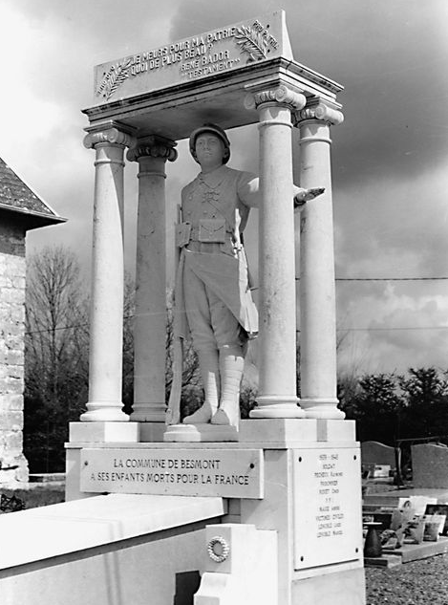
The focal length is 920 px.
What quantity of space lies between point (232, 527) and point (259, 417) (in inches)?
38.7

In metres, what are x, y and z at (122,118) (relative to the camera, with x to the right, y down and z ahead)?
(-0.88, -1.59, 8.00)

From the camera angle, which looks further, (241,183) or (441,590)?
(441,590)

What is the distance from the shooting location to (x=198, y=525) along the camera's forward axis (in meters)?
6.56

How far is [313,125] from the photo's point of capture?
7460mm

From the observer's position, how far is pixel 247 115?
8041 mm

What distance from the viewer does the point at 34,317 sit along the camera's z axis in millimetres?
37418

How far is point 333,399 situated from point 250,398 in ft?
44.0

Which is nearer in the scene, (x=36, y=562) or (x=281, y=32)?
(x=36, y=562)

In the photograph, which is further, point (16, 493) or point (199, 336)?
point (16, 493)

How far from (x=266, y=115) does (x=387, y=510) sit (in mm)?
10412

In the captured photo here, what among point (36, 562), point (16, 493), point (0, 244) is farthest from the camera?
point (0, 244)

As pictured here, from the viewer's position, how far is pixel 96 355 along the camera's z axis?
7.89 m

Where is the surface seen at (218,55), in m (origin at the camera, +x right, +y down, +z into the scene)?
(-0.05, -1.96, 7.31)

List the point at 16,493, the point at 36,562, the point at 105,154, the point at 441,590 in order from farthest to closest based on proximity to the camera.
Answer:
the point at 16,493, the point at 441,590, the point at 105,154, the point at 36,562

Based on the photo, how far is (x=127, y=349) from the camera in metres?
29.4

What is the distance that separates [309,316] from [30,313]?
3132 cm

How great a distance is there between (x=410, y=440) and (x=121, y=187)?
69.8 feet

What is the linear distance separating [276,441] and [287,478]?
0.27 meters

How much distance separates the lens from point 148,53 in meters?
7.80

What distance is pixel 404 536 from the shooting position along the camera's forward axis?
549 inches

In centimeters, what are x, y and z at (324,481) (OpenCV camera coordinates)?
(73, 130, 673)

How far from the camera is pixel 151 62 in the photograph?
7761 mm
